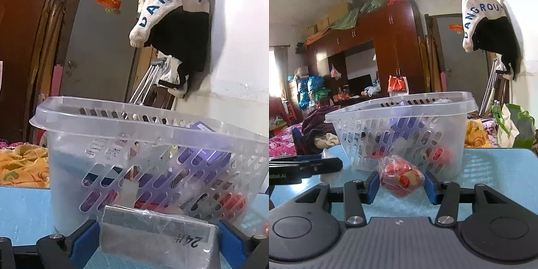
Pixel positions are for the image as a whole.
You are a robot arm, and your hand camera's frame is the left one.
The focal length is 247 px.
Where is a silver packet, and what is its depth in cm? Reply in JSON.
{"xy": [160, 239], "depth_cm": 13.2}
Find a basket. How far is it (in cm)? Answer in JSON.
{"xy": [157, 145], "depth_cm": 21.3}
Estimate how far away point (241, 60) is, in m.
1.081
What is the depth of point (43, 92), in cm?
229.4
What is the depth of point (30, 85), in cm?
205.5
